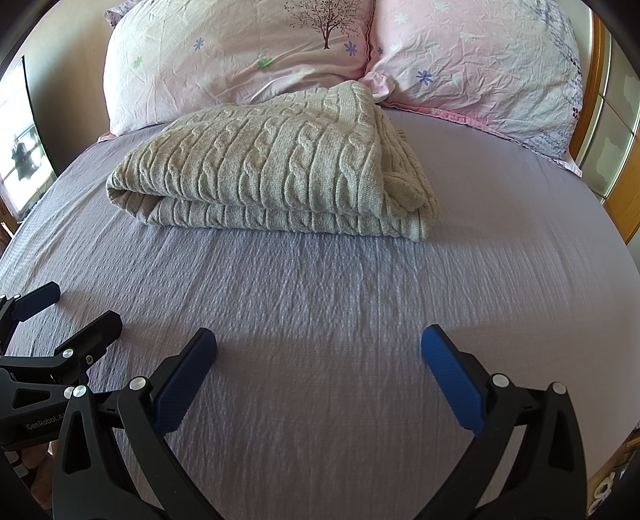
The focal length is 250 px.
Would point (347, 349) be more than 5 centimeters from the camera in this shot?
yes
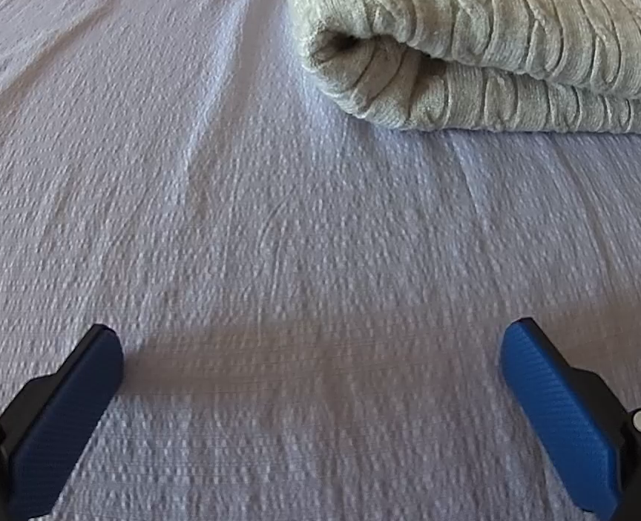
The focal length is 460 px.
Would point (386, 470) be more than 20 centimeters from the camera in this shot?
no
